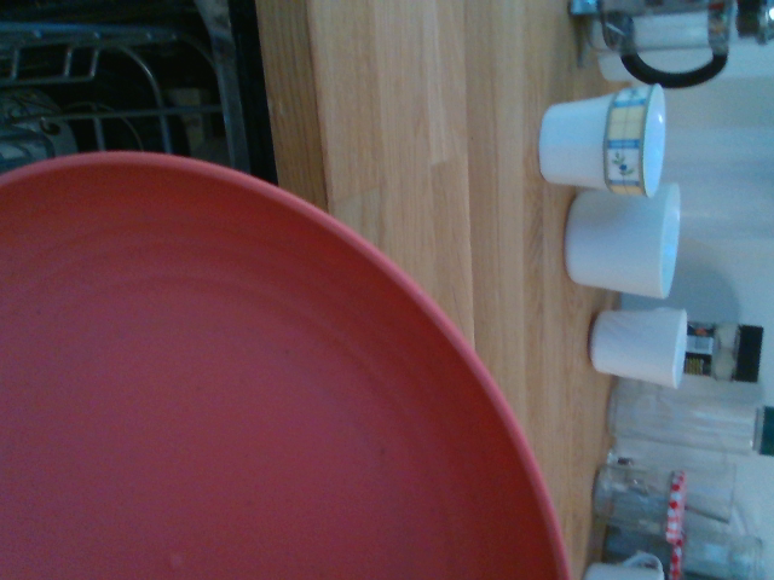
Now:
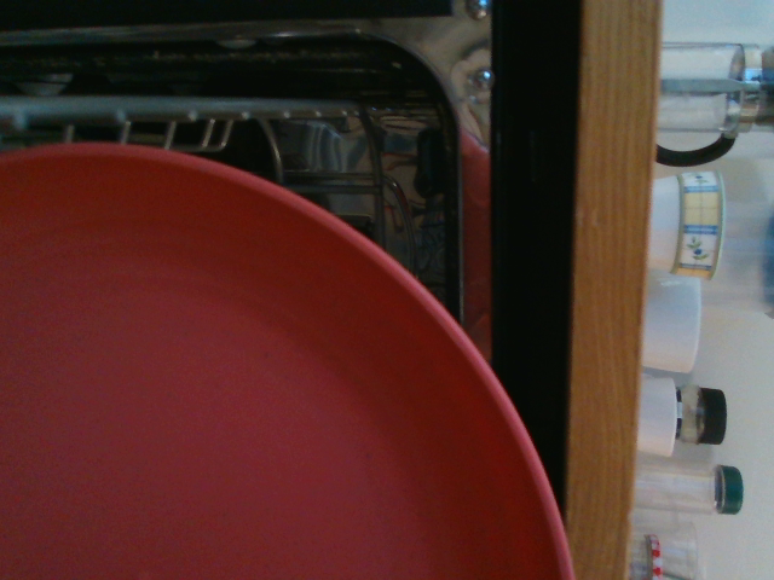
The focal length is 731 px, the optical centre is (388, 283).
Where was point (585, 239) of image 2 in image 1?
[278, 126]
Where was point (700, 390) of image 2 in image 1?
[738, 328]
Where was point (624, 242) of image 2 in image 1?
[305, 127]
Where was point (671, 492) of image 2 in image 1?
[715, 432]
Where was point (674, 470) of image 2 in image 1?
[718, 410]
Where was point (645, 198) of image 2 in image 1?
[313, 87]
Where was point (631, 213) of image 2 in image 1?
[306, 100]
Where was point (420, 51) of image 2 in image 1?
out of view
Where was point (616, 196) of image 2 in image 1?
[292, 86]
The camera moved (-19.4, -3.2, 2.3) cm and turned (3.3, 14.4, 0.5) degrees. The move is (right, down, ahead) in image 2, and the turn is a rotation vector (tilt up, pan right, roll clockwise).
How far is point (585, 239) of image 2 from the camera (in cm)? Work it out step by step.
Match in image 1: (278, 126)
Lens distortion: small
With the camera's turn undone = (278, 126) rotated by (-3.3, -14.4, -0.5) degrees = (79, 162)
Parallax in x = 79 - 585 = -506 px
Pixels from centre = 79 - 388 = -309 px
Depth = (focal length * move right - pixels from centre * move ahead) / parallax = (731 * (-19.4) - (-309) * 2.3) / (-506) = (-14181.4 - (-710.7)) / (-506) = -13470.7 / (-506) = 26.6 cm
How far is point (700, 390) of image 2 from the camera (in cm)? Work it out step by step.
Match in image 1: (738, 328)
Lens distortion: small
With the camera's turn undone = (738, 328) rotated by (-3.3, -14.4, -0.5) degrees = (534, 363)
Parallax in x = 534 - 700 = -166 px
Pixels from centre = 534 - 388 = 146 px
Depth = (focal length * move right - pixels from centre * move ahead) / parallax = (731 * (-19.4) - 146 * 2.3) / (-166) = (-14181.4 - 335.8) / (-166) = -14517.2 / (-166) = 87.5 cm
